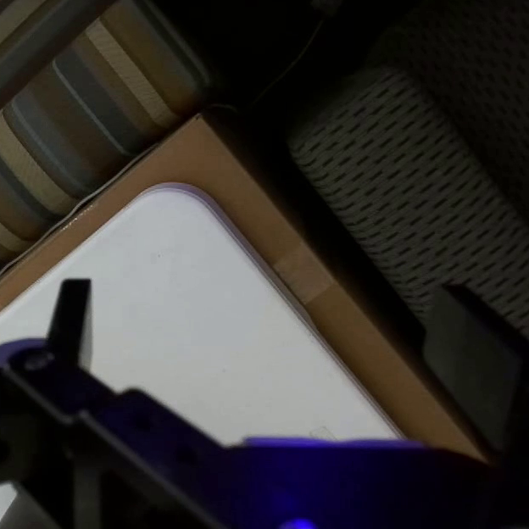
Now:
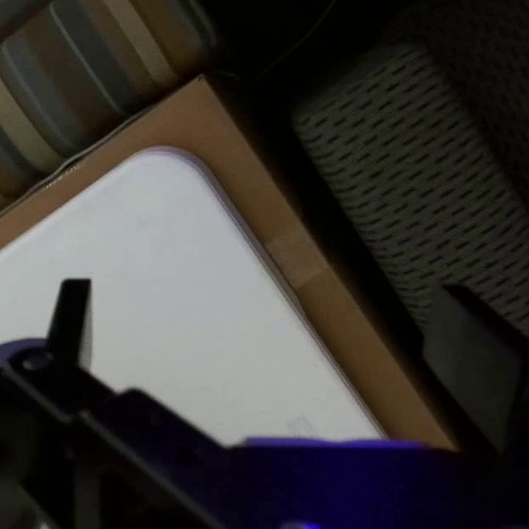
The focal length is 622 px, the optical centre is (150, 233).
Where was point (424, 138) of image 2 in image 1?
[412, 154]
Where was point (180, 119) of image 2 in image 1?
[182, 155]
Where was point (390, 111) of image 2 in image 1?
[378, 131]
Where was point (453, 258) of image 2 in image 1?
[452, 264]
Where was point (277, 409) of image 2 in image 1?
[298, 422]
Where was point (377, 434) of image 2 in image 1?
[392, 438]
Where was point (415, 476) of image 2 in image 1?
on the gripper
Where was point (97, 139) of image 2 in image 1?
[107, 179]
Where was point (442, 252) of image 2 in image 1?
[440, 259]
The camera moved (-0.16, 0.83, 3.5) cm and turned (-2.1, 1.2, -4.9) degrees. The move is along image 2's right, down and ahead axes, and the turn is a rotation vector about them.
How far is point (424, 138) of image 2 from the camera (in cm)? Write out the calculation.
Match in image 1: (412, 154)
Lens distortion: small
Corrected for the turn = (412, 154) rotated by (2.1, -1.2, 4.9) degrees = (405, 154)
Disparity in x = 405 − 424 = -19 px
Pixels from centre = 405 − 150 = 255 px
Depth = (focal length × move right − pixels from centre × move ahead) ÷ disparity = (622 × (-0.16) − 255 × 3.5) ÷ (-19) = (-99.52 − 892.5) ÷ (-19) = -992.02 ÷ (-19) = 52.2 cm
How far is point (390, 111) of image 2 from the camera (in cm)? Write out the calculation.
Match in image 1: (378, 131)
Lens distortion: small
Corrected for the turn = (378, 131) rotated by (2.1, -1.2, 4.9) degrees = (373, 128)
Disparity in x = 373 − 390 = -17 px
Pixels from centre = 373 − 150 = 223 px
Depth = (focal length × move right − pixels from centre × move ahead) ÷ disparity = (622 × (-0.16) − 223 × 3.5) ÷ (-17) = (-99.52 − 780.5) ÷ (-17) = -880.02 ÷ (-17) = 51.8 cm
